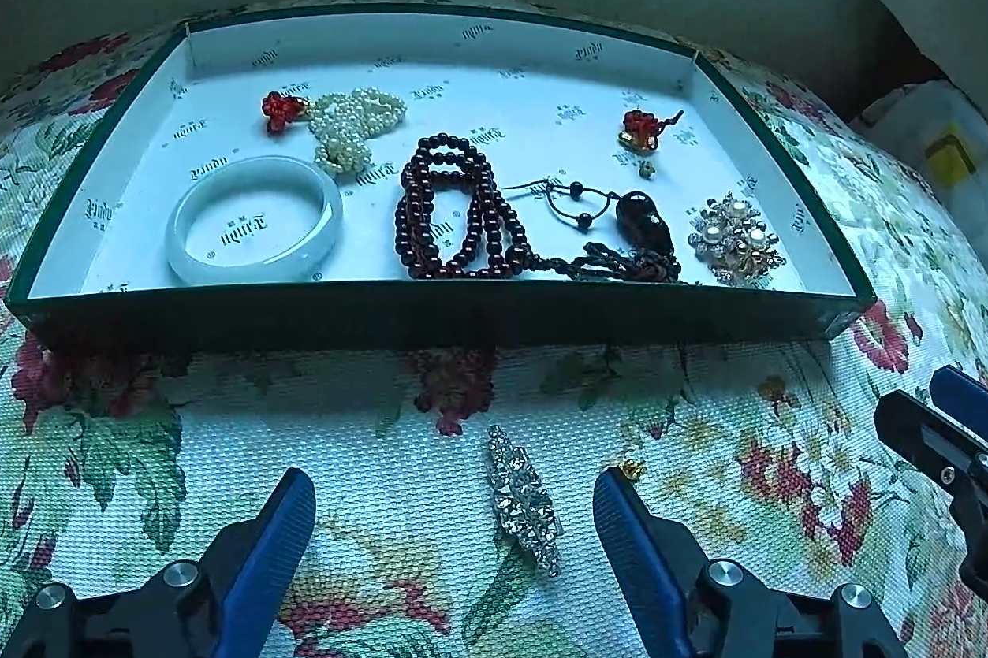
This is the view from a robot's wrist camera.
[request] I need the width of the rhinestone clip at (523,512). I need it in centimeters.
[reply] approximately 1.6cm
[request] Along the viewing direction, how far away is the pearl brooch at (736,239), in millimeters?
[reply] approximately 181mm
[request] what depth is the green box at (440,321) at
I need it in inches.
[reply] approximately 5.5in
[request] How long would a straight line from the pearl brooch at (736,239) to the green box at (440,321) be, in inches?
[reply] approximately 5.5in
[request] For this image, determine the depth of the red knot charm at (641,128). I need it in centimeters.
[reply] approximately 21.7cm
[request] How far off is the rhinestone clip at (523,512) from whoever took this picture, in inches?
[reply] approximately 5.0in
